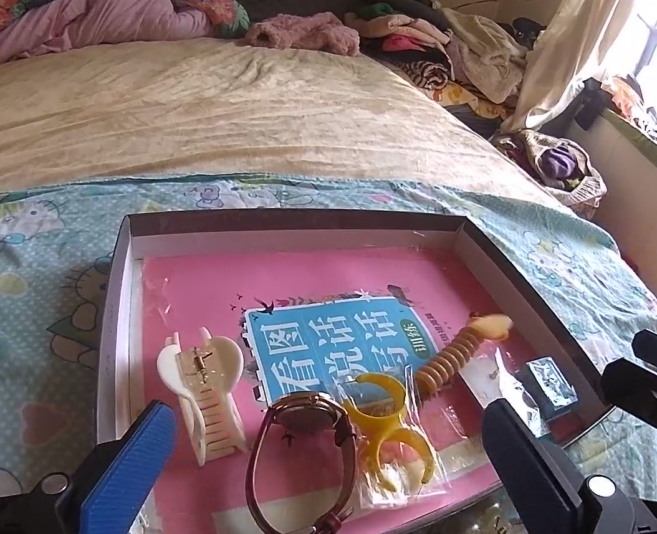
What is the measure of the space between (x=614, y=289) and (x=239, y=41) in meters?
1.296

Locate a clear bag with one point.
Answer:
(389,433)

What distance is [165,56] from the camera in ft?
2.755

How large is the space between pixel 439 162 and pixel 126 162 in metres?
0.454

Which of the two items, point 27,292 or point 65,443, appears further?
point 27,292

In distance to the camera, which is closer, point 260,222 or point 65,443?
point 65,443

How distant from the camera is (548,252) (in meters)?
0.433

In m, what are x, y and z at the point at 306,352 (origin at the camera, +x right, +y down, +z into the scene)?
(-0.013, 0.051, 0.224)

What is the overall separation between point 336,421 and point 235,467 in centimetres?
5.4

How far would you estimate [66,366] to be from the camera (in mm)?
174

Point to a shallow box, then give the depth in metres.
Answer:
[525,290], 0.288 metres

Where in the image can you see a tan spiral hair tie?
(458, 354)

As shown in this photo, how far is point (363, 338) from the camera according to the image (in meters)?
0.243

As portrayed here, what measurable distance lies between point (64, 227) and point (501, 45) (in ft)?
6.057

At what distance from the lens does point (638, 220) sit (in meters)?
1.289

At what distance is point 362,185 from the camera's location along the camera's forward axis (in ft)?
1.396

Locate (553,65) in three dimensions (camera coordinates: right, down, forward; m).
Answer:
(1.007, -0.935, 1.345)

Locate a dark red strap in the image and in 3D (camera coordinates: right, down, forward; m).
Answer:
[253, 476], at (-0.032, 0.089, 0.145)

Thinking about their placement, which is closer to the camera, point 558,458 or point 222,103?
point 558,458

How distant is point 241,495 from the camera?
5.95 inches

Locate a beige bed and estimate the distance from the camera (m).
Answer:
(201, 109), 0.531 m

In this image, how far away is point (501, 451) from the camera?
3.50 inches
